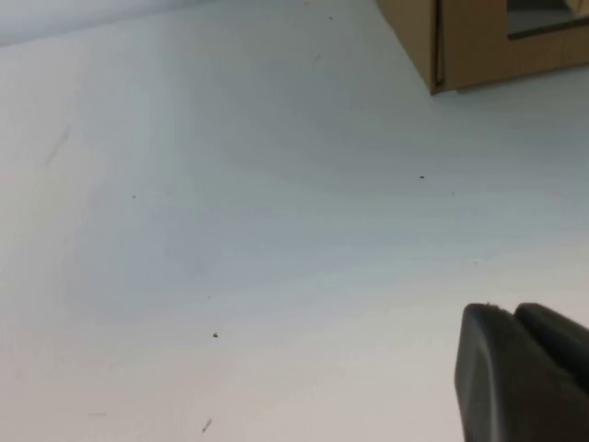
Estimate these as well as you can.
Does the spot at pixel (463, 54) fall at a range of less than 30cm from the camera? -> No.
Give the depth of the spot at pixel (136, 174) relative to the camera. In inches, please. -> Approximately 16.8in.
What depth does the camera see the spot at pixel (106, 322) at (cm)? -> Somewhere near 31.7cm.
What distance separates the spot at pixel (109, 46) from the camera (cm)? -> About 63.8cm from the camera.
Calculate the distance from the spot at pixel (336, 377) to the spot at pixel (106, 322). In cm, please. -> About 13.8cm apart.
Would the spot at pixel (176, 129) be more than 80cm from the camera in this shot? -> No.
